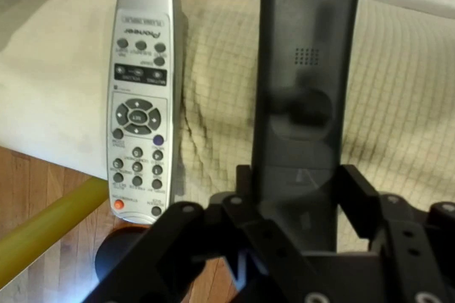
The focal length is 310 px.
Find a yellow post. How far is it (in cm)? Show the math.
Location: (35, 239)
Endpoints: (20, 225), (43, 252)
Apparent size = sqrt((43 - 20)^2 + (252 - 225)^2) = 35 px
True size: about 6.2 cm
Depth = focal length * true size / apparent size = 310 * 6.2 / 35 = 54.9 cm
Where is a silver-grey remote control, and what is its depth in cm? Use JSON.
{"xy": [140, 117], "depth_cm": 20.3}
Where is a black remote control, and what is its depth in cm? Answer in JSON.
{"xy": [302, 138], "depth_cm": 16.6}
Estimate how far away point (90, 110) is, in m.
0.231
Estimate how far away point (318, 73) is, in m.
0.159
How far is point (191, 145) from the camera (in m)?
0.221
